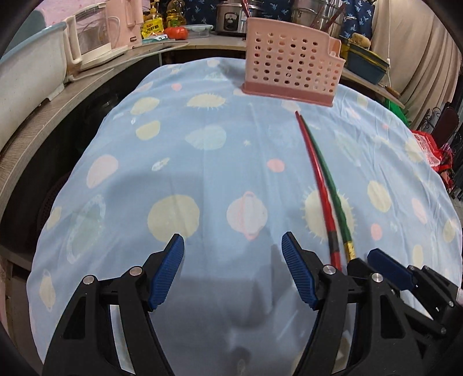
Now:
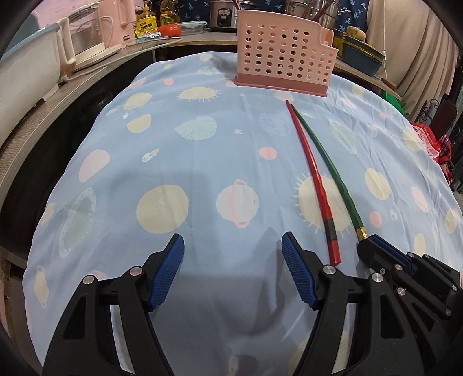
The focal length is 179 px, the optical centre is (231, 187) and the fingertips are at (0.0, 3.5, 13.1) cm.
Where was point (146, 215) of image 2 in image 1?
[157, 225]
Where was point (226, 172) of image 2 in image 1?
[236, 184]
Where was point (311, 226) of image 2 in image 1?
[316, 237]
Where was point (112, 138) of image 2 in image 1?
[120, 144]
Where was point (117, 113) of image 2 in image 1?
[124, 117]
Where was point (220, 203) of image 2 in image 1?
[231, 214]
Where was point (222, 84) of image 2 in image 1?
[230, 92]
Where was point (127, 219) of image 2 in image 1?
[137, 227]
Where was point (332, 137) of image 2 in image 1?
[337, 149]
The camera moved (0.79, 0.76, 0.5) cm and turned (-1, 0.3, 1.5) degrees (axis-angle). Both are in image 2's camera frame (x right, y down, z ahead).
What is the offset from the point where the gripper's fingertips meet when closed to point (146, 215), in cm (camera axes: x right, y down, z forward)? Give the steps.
Same point in image 1: (157, 225)
Lens distortion: too large to triangulate
Depth by eye ≈ 13.4 cm
Right of the camera ≈ -7.1 cm
Down from the camera ≈ 2.3 cm
Offset = (right, down, depth) − fingertips = (-7.1, 2.3, 13.4) − (0.0, 3.5, 13.1) = (-7.1, -1.2, 0.3) cm
Would closing now pinch that exact spot? no
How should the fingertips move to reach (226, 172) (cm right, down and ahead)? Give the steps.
Same point in image 1: (236, 184)
Lens distortion: small
Without the rotation = (236, 184) rotated by (1, -0.3, -1.5) degrees = (235, 181)
Shift in x = 235 − 226 = 9 px, too small to triangulate
Depth by eye ≈ 16.3 cm
Right of the camera = (x − centre x) × depth / focal length = (226 − 231) × 16.3 / 179 = -0.5 cm
Down from the camera = (y − centre y) × depth / focal length = (172 − 187) × 16.3 / 179 = -1.4 cm
Offset = (right, down, depth) − fingertips = (-0.5, -1.4, 16.3) − (0.0, 3.5, 13.1) = (-0.5, -4.9, 3.2) cm
Would closing now pinch that exact spot? no
